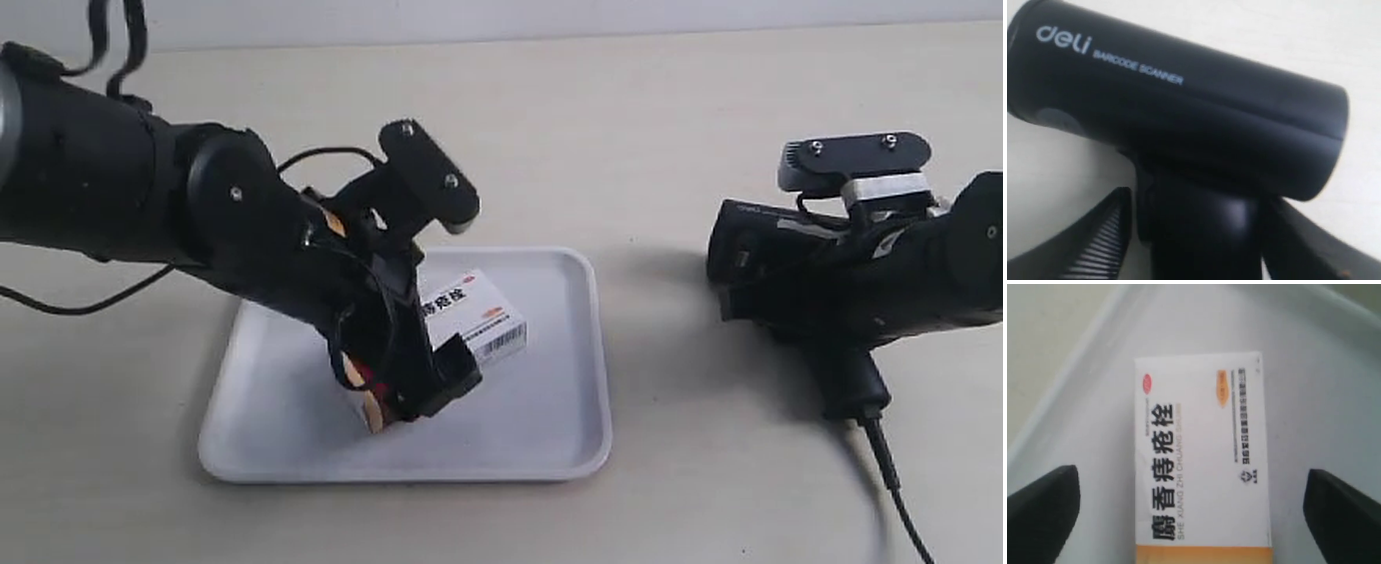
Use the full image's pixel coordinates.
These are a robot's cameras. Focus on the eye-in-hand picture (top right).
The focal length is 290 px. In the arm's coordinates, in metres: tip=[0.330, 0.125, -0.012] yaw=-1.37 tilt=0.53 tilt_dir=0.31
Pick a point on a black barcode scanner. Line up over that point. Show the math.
Black barcode scanner: pixel (1183, 111)
Spot straight below the gripper: (1191, 205)
Gap right in the image ≈ -0.001 m
Gap up in the image ≈ 0.030 m
Image right, in the arm's axes = (cos(yaw), sin(yaw)) = (cos(-1.37), sin(-1.37)) = (0.199, -0.980)
Image up, in the arm's axes = (-sin(yaw), cos(yaw)) = (0.980, 0.199)
Move = gap right * image right + gap up * image up = -0.001 * (0.199, -0.980) + 0.030 * (0.980, 0.199) = (0.029, 0.007) m
Target = tip + move = (0.330, 0.125) + (0.029, 0.007) = (0.359, 0.132) m
Length of the move = sqrt(0.029^2 + 0.007^2) = 0.030 m
Lined up already (within 0.02 m)? 0.030 >= 0.02, so no
